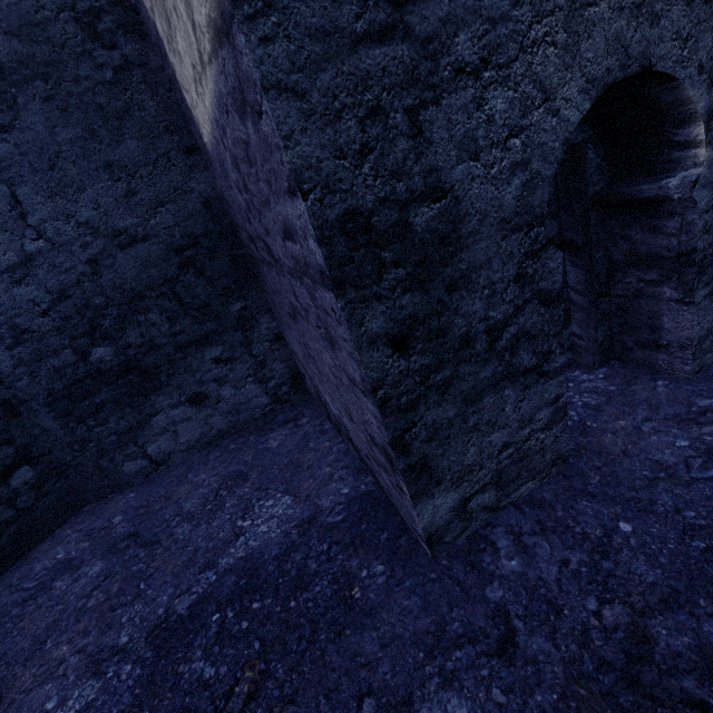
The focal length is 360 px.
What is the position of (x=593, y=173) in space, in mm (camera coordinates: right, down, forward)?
(1590, -1231, 2395)

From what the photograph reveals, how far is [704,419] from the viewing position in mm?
2236

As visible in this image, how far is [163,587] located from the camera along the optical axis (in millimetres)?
2395

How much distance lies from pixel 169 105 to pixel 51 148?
970 mm

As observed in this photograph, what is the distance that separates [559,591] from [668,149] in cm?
250

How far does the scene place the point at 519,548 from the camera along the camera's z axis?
6.19 ft

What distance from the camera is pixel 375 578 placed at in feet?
6.52

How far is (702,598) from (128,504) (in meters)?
4.10

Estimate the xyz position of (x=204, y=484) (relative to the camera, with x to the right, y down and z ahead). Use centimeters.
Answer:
(-141, 118, 330)

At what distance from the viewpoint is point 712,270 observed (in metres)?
2.29

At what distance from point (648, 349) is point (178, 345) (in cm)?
405

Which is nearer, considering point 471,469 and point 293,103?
point 293,103

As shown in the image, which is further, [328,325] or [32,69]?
[32,69]

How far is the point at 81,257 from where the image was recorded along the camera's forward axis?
3037 mm

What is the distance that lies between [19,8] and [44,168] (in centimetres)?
104

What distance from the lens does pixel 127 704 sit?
71.3 inches

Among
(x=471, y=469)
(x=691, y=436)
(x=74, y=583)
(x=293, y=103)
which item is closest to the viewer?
(x=293, y=103)

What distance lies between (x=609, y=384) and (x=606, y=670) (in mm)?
1994

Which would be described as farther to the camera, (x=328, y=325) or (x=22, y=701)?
(x=22, y=701)

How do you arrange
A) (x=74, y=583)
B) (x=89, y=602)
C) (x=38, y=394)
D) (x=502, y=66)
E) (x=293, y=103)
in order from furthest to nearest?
1. (x=38, y=394)
2. (x=74, y=583)
3. (x=89, y=602)
4. (x=502, y=66)
5. (x=293, y=103)

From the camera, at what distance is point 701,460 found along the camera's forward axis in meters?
2.00

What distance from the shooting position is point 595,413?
101 inches

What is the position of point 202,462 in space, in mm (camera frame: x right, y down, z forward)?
(-1577, 1088, 3645)
